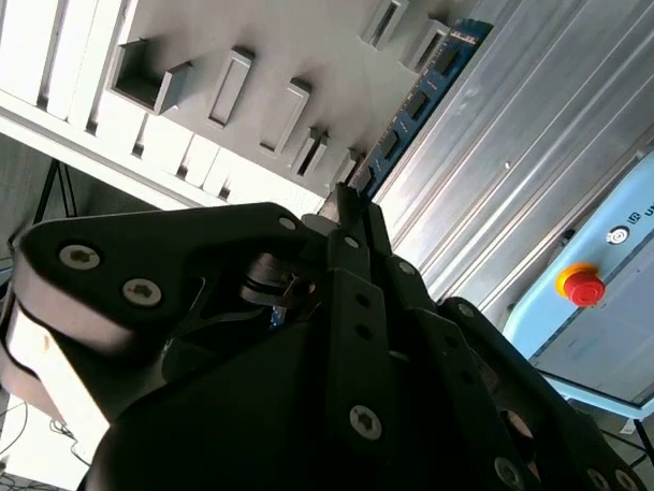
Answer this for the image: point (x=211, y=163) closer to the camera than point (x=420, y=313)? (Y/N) N
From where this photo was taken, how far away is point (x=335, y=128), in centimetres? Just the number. 33.8
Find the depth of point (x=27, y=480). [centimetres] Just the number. 192.5
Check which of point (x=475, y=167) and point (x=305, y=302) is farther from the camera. point (x=475, y=167)
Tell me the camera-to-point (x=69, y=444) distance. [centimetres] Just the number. 172.0
